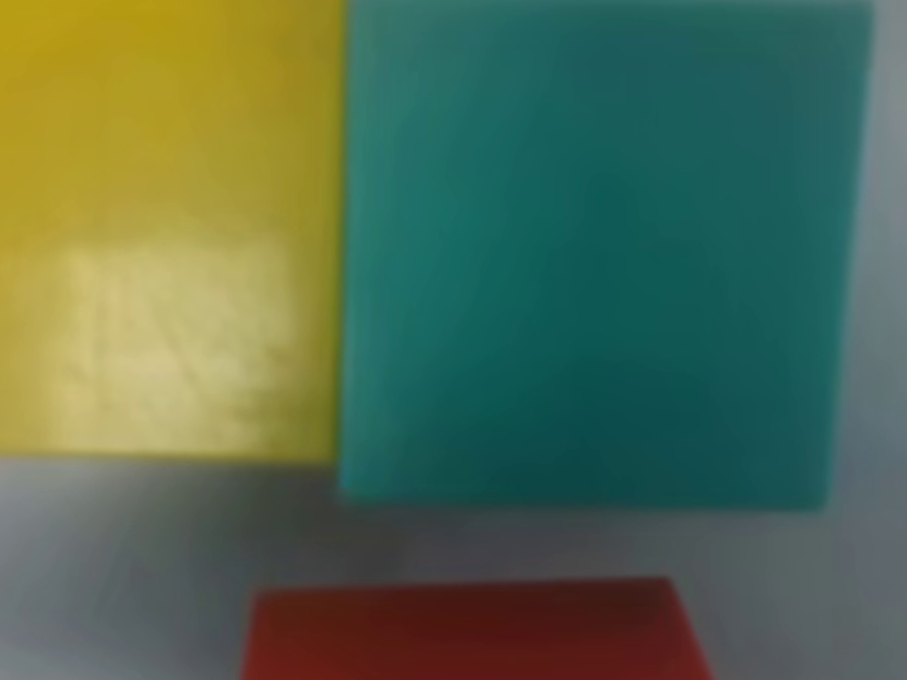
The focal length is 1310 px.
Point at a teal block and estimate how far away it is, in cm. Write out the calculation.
Position in the image: (600, 186)
Endpoints: (346, 245), (845, 257)
Apparent size = √((845 − 346)² + (257 − 245)²) = 499 px
Physical size ≈ 3.6 cm
Depth = focal length × physical size ÷ apparent size = 1310 × 3.6 ÷ 499 = 9.5 cm
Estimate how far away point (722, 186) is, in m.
0.10
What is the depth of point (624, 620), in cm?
11.7
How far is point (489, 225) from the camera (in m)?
0.10
